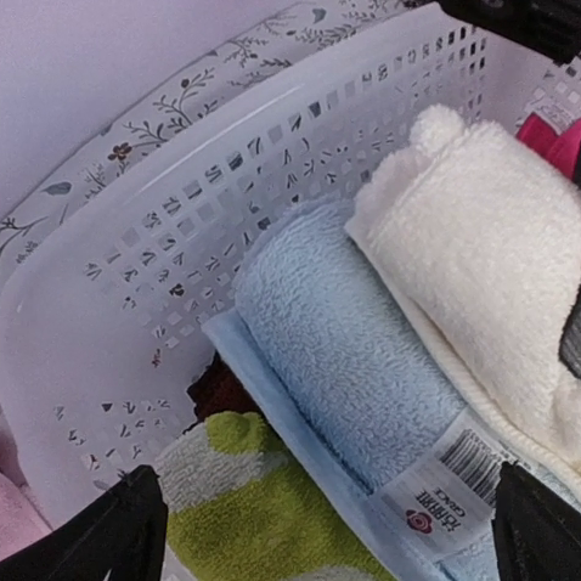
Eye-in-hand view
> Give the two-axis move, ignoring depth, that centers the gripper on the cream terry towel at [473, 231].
Right by 3.3 cm / up by 5.9 cm.
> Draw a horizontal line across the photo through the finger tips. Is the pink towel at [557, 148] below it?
No.
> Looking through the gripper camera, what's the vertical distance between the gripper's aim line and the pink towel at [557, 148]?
Up by 7.0 cm.
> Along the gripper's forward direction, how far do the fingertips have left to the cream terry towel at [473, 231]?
Around 2.6 cm.
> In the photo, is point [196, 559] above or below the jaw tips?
Below.
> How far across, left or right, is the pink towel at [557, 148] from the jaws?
Right by 12.2 cm.
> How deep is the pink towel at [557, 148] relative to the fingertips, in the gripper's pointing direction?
Around 14.3 cm.
